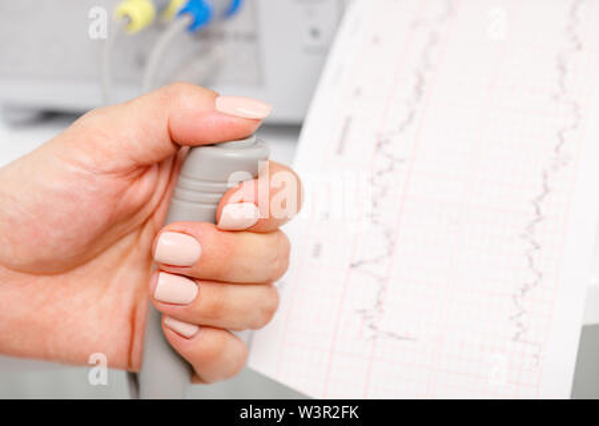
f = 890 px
Q1. From this vantage point, how far off is the grey handheld button device (centimeters)?
A1. The camera's distance to the grey handheld button device comes out to 29.9 centimeters.

